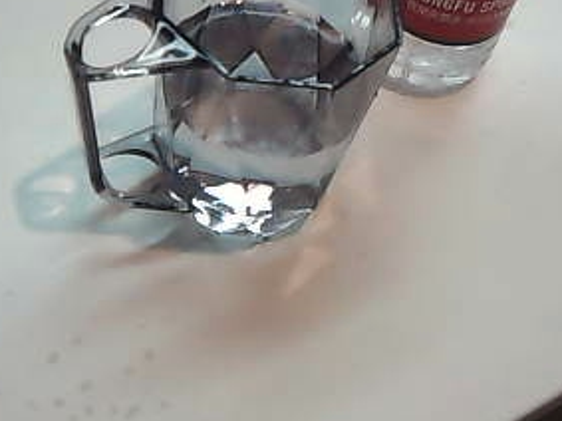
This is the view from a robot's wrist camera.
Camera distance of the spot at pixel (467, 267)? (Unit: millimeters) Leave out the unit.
356
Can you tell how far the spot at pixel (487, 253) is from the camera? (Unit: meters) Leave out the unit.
0.36
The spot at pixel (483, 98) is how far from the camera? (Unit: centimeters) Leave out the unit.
41
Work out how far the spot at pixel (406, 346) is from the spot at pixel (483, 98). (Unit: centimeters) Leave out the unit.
13
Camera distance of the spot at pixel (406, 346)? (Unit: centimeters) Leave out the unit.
33
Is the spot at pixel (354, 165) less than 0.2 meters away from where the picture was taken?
No.
